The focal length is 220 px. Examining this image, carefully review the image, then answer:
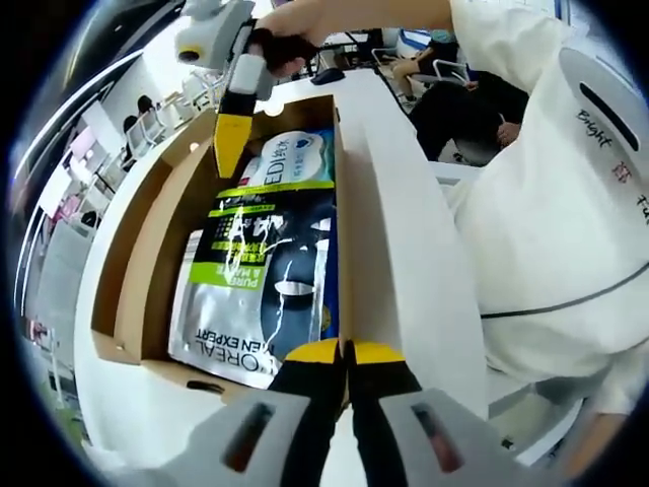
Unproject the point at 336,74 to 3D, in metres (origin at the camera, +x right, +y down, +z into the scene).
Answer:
(-0.005, -0.495, 0.462)

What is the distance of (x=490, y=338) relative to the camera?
177 mm

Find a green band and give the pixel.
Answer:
[259,274]

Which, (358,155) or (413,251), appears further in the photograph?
(358,155)

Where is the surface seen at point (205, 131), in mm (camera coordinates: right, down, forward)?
(-190, -168, 229)

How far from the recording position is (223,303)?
5.18 inches

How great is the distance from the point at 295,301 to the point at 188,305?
0.093 meters

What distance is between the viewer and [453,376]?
13.8 centimetres

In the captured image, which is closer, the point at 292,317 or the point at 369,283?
the point at 292,317

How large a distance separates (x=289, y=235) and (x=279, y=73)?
157 mm

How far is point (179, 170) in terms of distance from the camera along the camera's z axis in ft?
0.744

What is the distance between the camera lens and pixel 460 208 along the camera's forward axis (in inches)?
9.64

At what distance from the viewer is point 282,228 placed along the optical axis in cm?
15.5

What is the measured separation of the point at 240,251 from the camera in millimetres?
150

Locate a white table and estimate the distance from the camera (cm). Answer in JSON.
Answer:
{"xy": [406, 254], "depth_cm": 19.8}

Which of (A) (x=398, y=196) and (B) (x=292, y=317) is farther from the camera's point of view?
(A) (x=398, y=196)

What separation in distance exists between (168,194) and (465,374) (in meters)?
0.361

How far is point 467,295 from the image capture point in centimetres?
16.8

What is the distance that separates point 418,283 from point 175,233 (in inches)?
8.96
